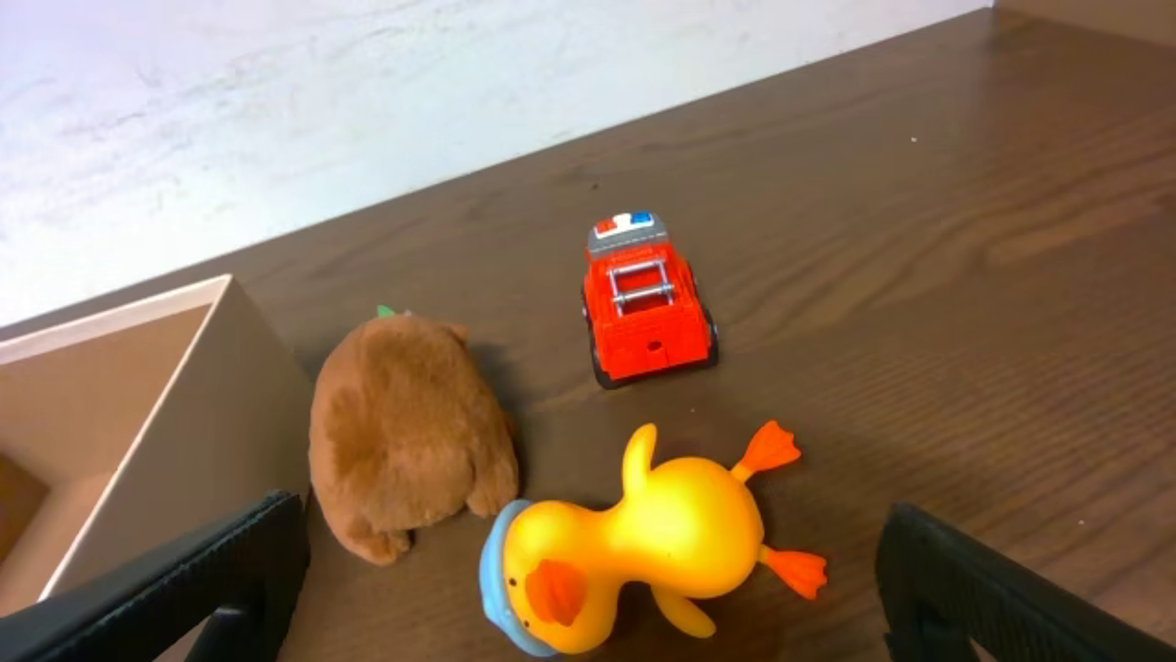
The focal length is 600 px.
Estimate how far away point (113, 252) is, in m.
0.553
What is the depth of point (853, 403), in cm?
27.4
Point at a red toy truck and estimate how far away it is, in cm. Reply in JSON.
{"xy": [651, 328], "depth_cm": 27.9}
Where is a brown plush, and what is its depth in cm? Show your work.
Position in the image: (410, 429)
Endpoints: (352, 331), (440, 519)
Apparent size = √((440 - 352)² + (519 - 331)²) = 208 px
Physical size ≈ 9.1 cm
Depth = focal length · physical size / apparent size = 600 · 9.1 / 208 = 26.2 cm
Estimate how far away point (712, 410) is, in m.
0.291
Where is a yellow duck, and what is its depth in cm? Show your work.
Position in the image: (675, 539)
Endpoints: (484, 554), (761, 521)
Apparent size = √((761 - 484)² + (554 - 521)²) = 279 px
Physical size ≈ 9.9 cm
Depth = focal length · physical size / apparent size = 600 · 9.9 / 279 = 21.3 cm
